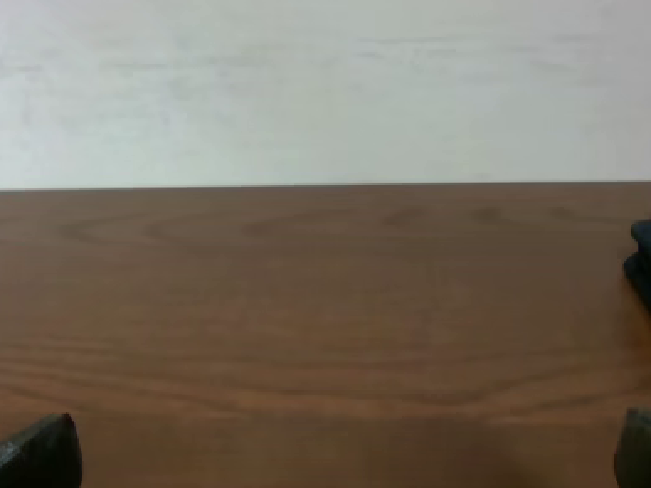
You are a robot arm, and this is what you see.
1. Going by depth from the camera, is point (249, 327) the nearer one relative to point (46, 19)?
Yes.
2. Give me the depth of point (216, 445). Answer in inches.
Around 12.2 in.
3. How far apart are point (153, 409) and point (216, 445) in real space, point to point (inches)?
Around 2.1 in.
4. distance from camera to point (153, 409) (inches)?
Around 13.3 in.
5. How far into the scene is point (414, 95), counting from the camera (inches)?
Around 22.0 in.
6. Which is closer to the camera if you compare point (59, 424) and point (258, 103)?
Point (59, 424).
